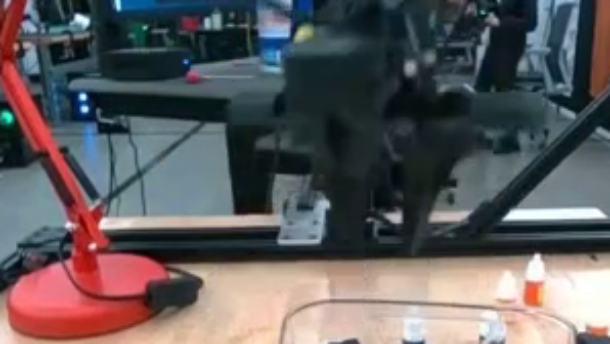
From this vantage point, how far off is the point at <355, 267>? 720 millimetres
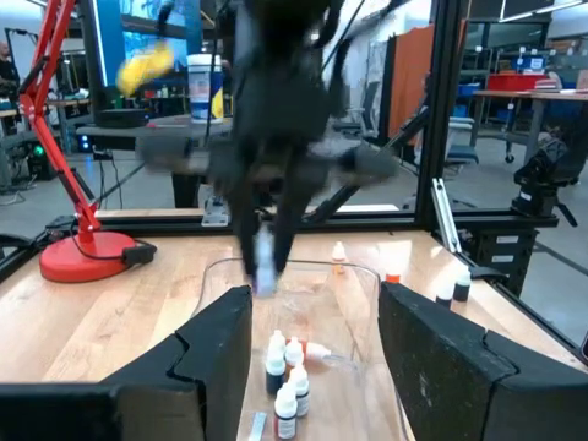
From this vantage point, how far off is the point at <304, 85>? 228 millimetres
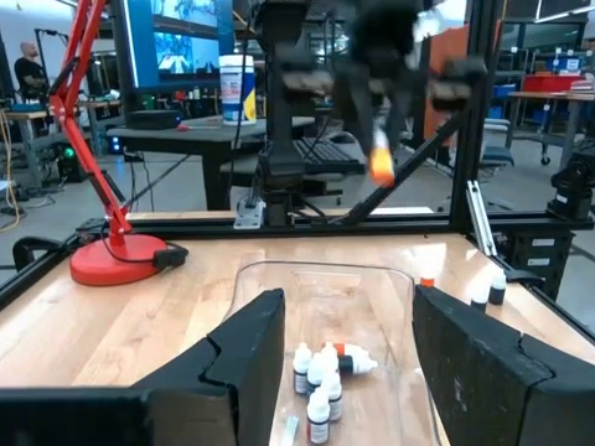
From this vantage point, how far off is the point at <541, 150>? 4820 millimetres
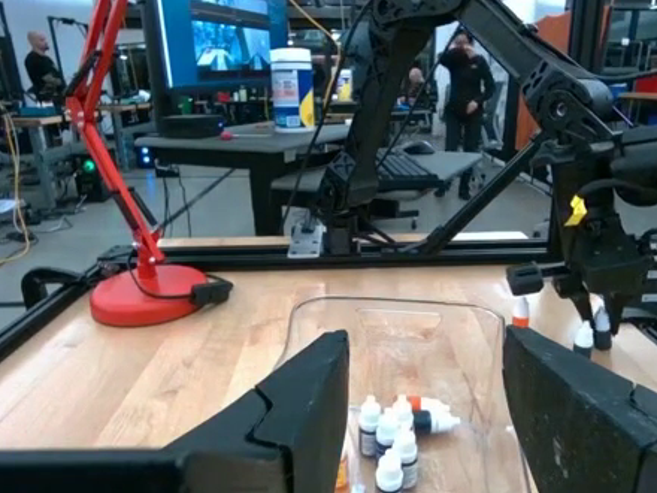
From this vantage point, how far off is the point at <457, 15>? 517 millimetres
